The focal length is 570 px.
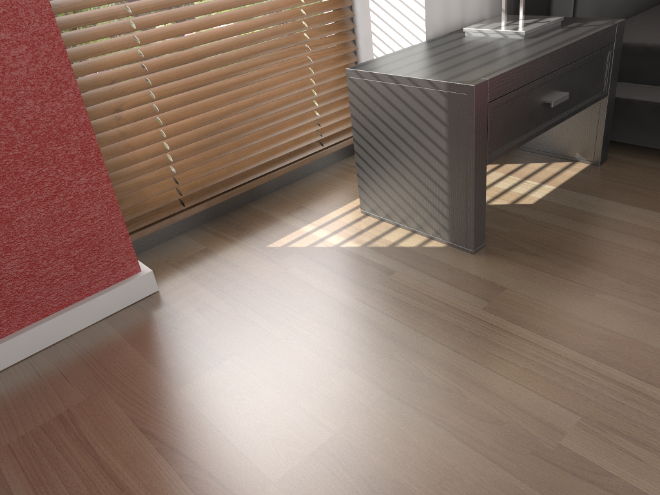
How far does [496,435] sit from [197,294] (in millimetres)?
795

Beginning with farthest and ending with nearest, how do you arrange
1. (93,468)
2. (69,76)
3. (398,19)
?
(398,19) > (69,76) > (93,468)

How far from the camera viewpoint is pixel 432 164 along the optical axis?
140 centimetres

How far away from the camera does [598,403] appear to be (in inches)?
38.4

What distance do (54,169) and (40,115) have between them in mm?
115

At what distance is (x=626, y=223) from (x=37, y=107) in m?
1.40

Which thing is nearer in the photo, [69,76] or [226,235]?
[69,76]

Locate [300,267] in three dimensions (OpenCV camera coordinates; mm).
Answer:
(-76, 51, 1474)

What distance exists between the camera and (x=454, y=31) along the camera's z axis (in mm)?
1725

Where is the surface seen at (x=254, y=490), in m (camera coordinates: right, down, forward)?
(-0.12, 0.39, 0.91)

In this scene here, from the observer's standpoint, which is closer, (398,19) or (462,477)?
(462,477)

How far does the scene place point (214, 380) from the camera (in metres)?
1.14

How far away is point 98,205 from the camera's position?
1304 millimetres

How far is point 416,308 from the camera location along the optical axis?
1266 millimetres

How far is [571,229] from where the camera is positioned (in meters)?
1.47

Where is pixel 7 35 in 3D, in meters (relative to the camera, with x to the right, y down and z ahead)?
(-0.61, -0.40, 1.08)

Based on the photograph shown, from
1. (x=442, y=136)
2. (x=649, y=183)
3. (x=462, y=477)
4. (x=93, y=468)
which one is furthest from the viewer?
(x=649, y=183)

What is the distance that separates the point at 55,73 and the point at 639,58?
5.50 ft

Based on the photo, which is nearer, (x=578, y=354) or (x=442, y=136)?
(x=578, y=354)

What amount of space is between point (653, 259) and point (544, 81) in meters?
0.49

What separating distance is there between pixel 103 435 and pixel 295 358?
385 millimetres

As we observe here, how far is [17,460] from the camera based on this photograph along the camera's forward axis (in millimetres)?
1024

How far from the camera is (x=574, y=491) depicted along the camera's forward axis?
2.76ft
